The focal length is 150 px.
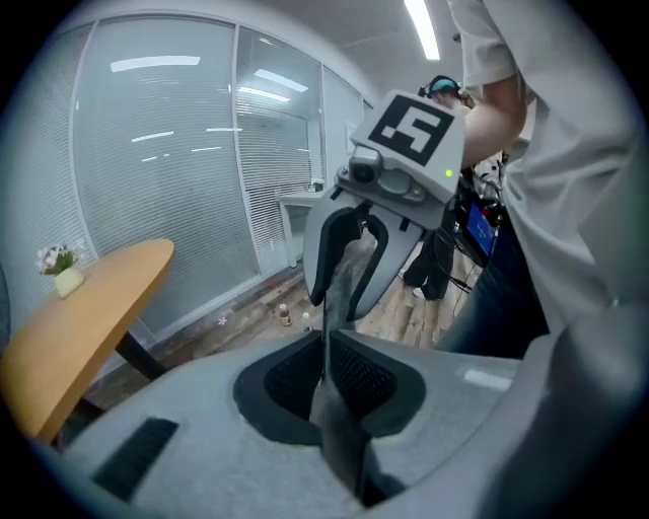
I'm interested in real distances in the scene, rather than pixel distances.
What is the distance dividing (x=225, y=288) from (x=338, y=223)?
138.5 cm

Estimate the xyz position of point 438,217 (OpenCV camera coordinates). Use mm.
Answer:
(95, -32, 109)

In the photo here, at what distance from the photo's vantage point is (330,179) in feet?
6.097

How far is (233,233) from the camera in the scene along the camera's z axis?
1119 mm

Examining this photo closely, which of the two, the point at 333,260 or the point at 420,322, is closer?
the point at 333,260

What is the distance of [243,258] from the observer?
4.115ft

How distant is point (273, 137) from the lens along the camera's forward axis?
1.111 meters

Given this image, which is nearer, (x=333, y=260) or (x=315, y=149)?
(x=333, y=260)

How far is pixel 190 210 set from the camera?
81.1cm

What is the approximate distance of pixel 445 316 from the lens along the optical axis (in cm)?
95.2

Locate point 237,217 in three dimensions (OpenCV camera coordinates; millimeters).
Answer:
(-694, -309, 1110)

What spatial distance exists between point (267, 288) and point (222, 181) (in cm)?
96.8

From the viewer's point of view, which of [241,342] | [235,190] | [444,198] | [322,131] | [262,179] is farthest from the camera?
[322,131]

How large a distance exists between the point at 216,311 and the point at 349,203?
55.72 inches

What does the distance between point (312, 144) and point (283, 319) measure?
176.2 cm

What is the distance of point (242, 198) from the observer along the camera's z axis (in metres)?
1.094

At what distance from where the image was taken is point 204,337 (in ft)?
2.810
